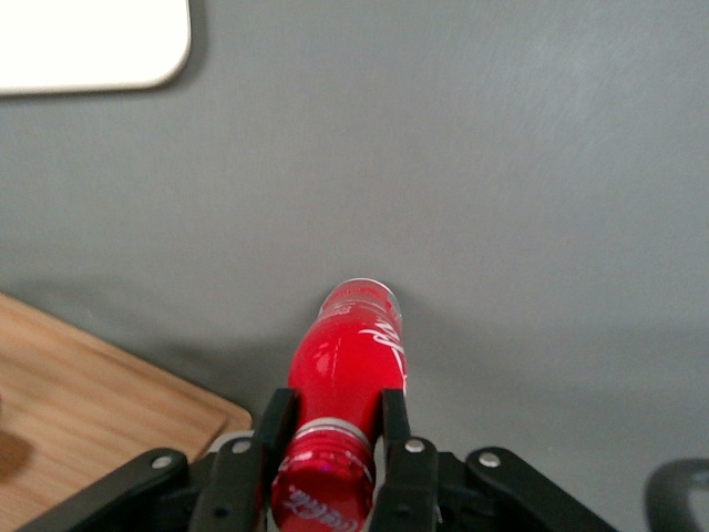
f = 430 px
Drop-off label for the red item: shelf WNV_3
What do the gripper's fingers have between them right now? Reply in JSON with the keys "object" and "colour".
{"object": "bottle", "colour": "red"}

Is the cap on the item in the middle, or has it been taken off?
The cap is still on.

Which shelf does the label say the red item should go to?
Shelf WNV_3

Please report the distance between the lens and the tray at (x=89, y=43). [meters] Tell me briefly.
Roughly 0.285 m.

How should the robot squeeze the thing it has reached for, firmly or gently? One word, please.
Gently

